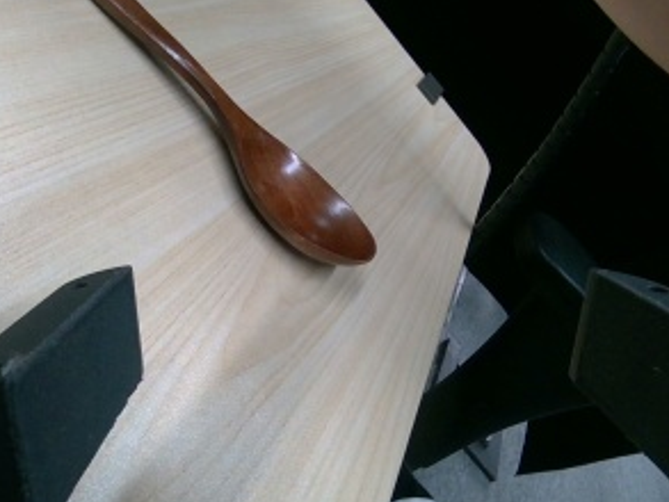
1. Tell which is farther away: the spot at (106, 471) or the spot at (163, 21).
spot at (163, 21)
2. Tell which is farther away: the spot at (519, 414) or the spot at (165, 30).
spot at (519, 414)
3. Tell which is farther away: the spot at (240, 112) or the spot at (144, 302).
spot at (240, 112)
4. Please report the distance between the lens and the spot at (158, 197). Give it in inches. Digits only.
5.9
